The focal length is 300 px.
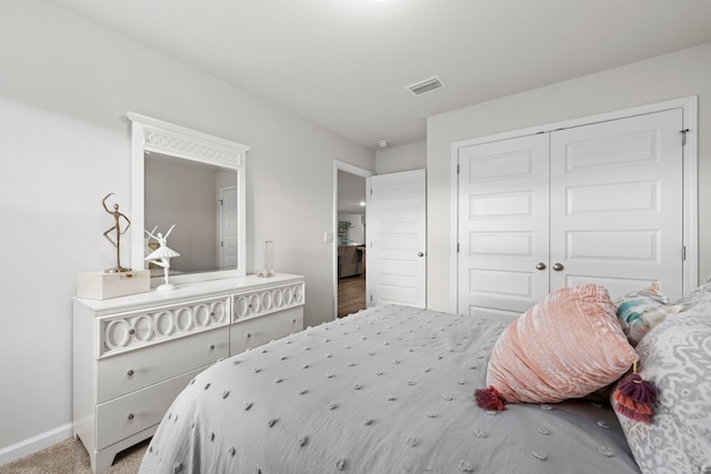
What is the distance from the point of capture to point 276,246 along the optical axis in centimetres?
296

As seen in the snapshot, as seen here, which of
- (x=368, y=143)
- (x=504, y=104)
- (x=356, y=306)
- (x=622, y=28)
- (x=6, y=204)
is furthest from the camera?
(x=356, y=306)

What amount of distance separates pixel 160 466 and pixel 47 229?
1.49 m

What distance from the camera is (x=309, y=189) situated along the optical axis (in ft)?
11.0

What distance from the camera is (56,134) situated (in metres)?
1.67

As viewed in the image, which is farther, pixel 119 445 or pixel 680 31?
pixel 680 31

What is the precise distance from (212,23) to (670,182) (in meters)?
3.33

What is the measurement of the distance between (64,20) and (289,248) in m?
2.18

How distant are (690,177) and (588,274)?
0.93m

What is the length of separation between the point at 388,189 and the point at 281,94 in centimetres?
199

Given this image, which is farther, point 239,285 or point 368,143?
point 368,143

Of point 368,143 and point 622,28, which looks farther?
point 368,143

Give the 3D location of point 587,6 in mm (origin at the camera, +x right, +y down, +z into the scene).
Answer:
(1327, -1324, 1703)

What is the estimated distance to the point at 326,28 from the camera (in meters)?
1.89

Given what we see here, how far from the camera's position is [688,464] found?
20.7 inches

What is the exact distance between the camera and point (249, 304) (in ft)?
7.02

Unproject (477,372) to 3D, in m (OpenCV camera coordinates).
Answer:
(0.43, 0.48, 1.05)

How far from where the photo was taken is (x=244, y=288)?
2.08 metres

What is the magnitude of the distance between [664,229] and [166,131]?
366 centimetres

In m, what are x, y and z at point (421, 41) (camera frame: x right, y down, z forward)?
(0.45, -1.32, 2.01)

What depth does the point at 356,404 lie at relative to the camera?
862 millimetres

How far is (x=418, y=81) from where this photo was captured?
253 centimetres

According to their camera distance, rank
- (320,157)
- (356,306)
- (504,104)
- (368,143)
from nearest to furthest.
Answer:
(504,104), (320,157), (368,143), (356,306)
